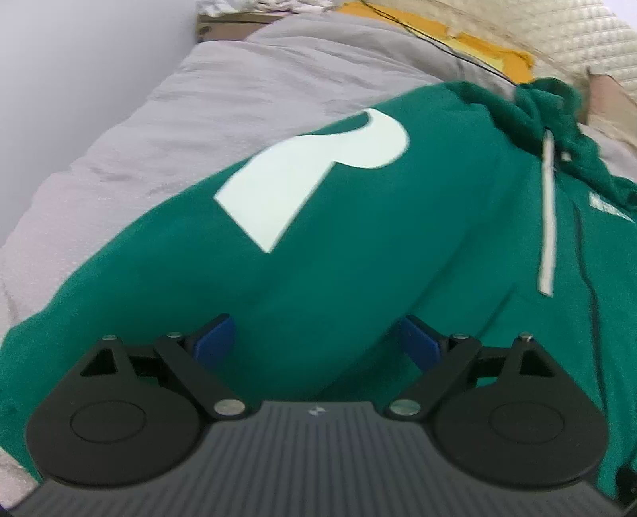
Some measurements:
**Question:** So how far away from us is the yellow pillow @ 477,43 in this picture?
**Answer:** I'd say 689 mm.

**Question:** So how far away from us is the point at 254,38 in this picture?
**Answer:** I'd say 562 mm.

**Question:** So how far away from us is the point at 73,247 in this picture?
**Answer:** I'd say 204 mm.

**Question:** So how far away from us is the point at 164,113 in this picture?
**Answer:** I'd say 314 mm.

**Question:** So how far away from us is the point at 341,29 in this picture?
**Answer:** I'd say 542 mm.

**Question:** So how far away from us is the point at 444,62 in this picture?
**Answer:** I'd say 515 mm.

